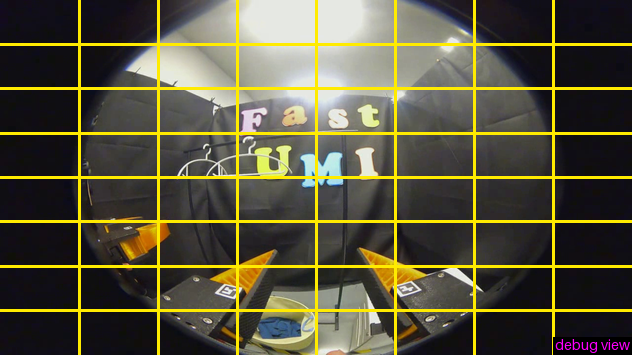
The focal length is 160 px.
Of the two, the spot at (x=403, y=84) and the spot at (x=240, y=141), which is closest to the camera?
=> The spot at (x=240, y=141).
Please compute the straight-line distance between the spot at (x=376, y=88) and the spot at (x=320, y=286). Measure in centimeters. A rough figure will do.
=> 393 cm.
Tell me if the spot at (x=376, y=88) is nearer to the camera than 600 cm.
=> Yes.
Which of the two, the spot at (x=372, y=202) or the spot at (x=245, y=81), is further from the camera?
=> The spot at (x=245, y=81).
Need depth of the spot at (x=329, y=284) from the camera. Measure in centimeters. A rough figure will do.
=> 119 cm.
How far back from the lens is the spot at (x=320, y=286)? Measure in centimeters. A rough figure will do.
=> 117 cm.
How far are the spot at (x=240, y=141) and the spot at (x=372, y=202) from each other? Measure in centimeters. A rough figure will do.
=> 107 cm.
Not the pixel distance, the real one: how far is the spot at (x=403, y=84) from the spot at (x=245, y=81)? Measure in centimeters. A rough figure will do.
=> 319 cm.
